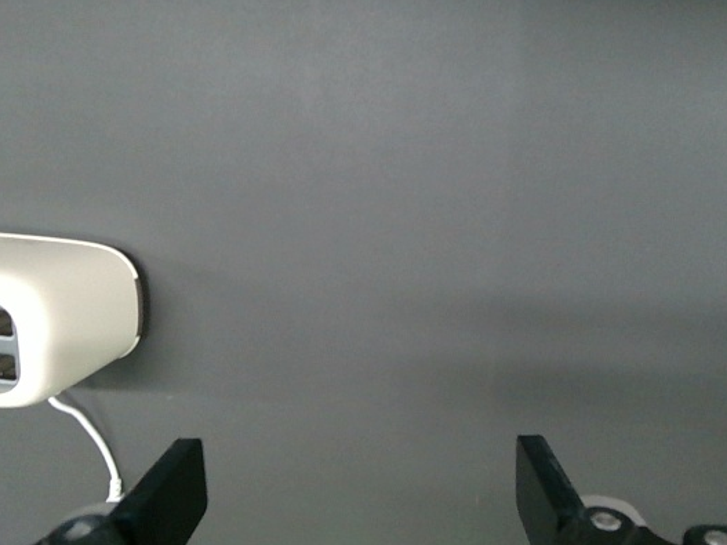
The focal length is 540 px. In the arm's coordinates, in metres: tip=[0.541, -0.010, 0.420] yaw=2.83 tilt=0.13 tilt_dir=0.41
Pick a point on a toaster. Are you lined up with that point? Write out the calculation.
Toaster: at (48, 312)
Going straight down, the gripper lands at: (424, 259)
Gap right in the image ≈ -0.330 m
Gap up in the image ≈ -0.023 m
Image right, in the arm's axes = (cos(yaw), sin(yaw)) = (cos(2.83), sin(2.83)) = (-0.952, 0.307)
Image up, in the arm's axes = (-sin(yaw), cos(yaw)) = (-0.307, -0.952)
Move = gap right × image right + gap up × image up = -0.330 × (-0.952, 0.307) + (-0.023) × (-0.307, -0.952) = (0.321, -0.079) m
Goal = tip + move = (0.541, -0.010) + (0.321, -0.079) = (0.862, -0.089) m
Length of the move = √(0.321² + (-0.079)²) = 0.331 m
Lined up (within 0.02 m)? 0.331 ≥ 0.02, so no
